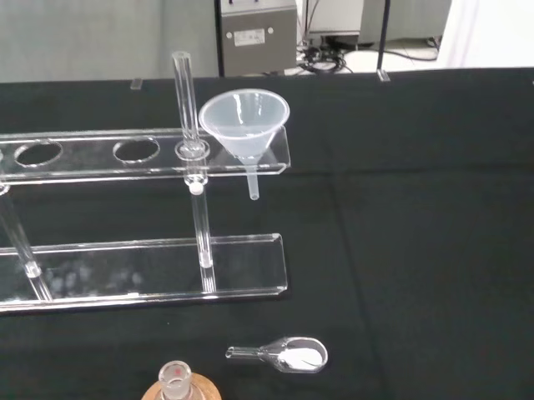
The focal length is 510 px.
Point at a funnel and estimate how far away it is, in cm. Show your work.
Pixel: (244, 118)
Edge pixels: (229, 152), (289, 111)
Size in the image = sqrt((289 - 229)^2 + (152 - 111)^2) = 73 px
Actual size ≈ 6.9 cm
Distance = focal length * actual size / size in the image = 510 * 6.9 / 73 = 48.2 cm
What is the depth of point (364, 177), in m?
0.778
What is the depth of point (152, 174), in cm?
49.3
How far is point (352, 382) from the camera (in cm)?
52.1
